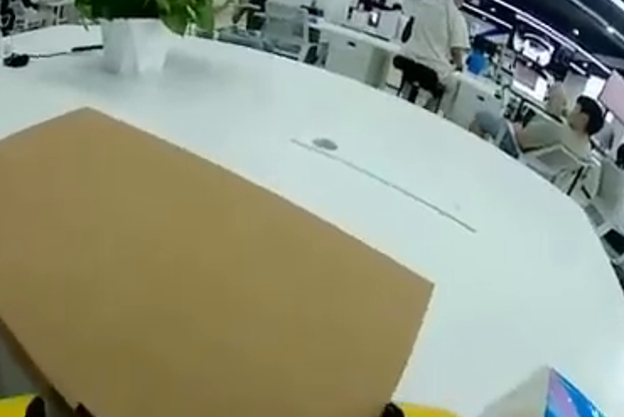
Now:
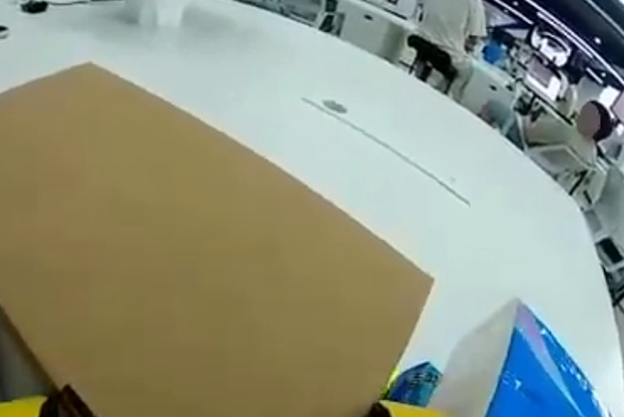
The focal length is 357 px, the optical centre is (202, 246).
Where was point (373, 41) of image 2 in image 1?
[358, 68]
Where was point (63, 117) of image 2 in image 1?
[25, 193]
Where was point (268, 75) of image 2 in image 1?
[255, 117]
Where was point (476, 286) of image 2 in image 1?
[490, 321]
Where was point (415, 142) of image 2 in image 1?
[413, 172]
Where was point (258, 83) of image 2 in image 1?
[245, 127]
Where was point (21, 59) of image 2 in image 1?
[1, 118]
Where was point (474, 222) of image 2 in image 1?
[482, 249]
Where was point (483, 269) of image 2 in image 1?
[496, 300]
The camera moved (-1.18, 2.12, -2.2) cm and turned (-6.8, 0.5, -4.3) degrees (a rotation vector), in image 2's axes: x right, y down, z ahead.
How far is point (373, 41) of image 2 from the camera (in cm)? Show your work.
Match in image 1: (358, 68)
Lens distortion: too large to triangulate
Estimated depth: about 237.7 cm
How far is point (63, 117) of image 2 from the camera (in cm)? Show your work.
Match in image 1: (25, 193)
Lens distortion: too large to triangulate
Estimated depth: about 19.6 cm
